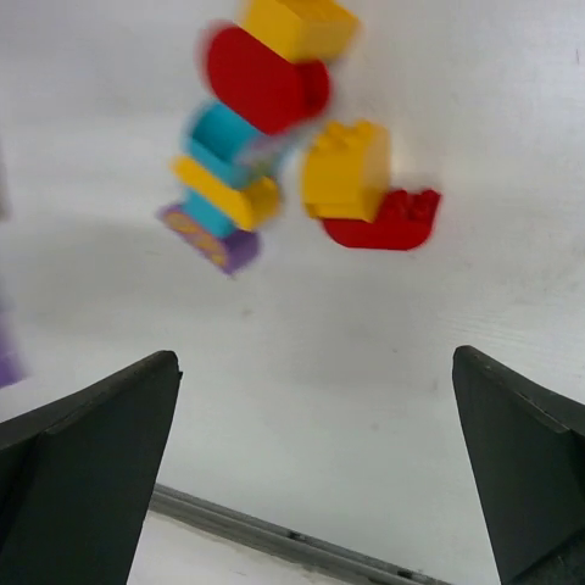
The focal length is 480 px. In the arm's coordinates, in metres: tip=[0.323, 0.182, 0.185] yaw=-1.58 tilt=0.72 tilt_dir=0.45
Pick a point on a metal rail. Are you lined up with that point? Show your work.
Metal rail: pixel (268, 530)
Where the gripper would land if it went straight down: (419, 269)
Gap right in the picture ≈ -0.121 m
Gap up in the picture ≈ -0.230 m
Picture right, in the arm's axes = (cos(yaw), sin(yaw)) = (cos(-1.58), sin(-1.58)) = (-0.009, -1.000)
Picture up, in the arm's axes = (-sin(yaw), cos(yaw)) = (1.000, -0.009)
Move = gap right × picture right + gap up × picture up = -0.121 × (-0.009, -1.000) + (-0.230) × (1.000, -0.009) = (-0.229, 0.123) m
New position = tip + move = (0.323, 0.182) + (-0.229, 0.123) = (0.094, 0.305) m
Distance to move = √((-0.229)² + 0.123²) = 0.260 m
Lined up (within 0.02 m)? 0.260 ≥ 0.02, so no
